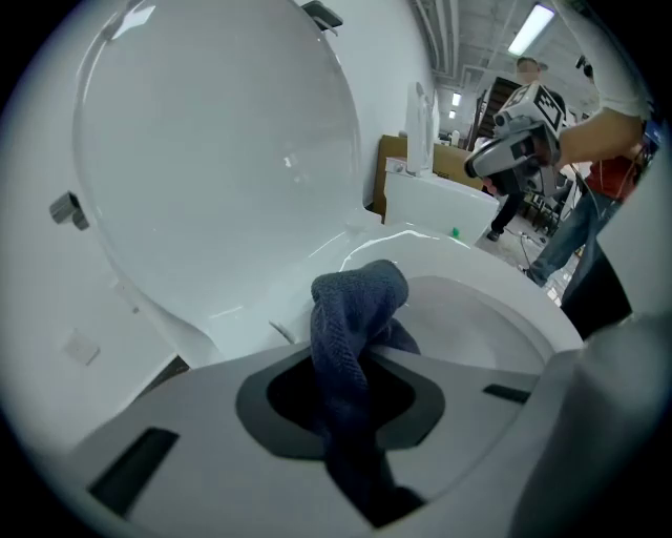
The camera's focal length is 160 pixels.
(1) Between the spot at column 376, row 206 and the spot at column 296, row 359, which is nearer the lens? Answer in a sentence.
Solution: The nearer one is the spot at column 296, row 359.
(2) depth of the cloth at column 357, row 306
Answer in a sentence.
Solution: The cloth at column 357, row 306 sits about 8.1 cm away.
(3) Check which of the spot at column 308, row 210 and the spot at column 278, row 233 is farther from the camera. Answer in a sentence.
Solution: It would be the spot at column 308, row 210.
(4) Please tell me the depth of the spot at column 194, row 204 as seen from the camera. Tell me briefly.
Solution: Estimated at 9.4 cm.
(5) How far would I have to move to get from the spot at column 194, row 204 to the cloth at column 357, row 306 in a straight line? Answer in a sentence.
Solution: They're about 13.8 cm apart.
